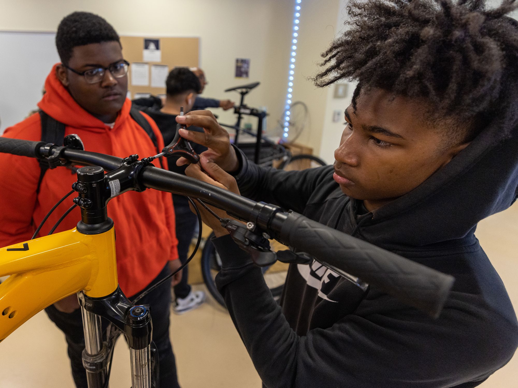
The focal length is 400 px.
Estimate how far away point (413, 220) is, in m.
0.453
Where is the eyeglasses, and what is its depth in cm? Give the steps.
Pixel: (101, 71)
Endpoints: (64, 66), (127, 68)
Size in the image = sqrt((127 - 64)^2 + (68 - 66)^2) = 63 px
Physical size ≈ 11.8 cm
Depth = focal length * physical size / size in the image = 400 * 11.8 / 63 = 74.9 cm
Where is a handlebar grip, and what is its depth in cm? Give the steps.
Pixel: (369, 263)
Endpoints: (282, 225), (445, 298)
Size in the image = sqrt((445 - 282)^2 + (298 - 225)^2) = 179 px
Physical size ≈ 14.2 cm
Depth = focal length * physical size / size in the image = 400 * 14.2 / 179 = 31.7 cm
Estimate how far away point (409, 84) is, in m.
0.410
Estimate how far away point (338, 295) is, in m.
0.491
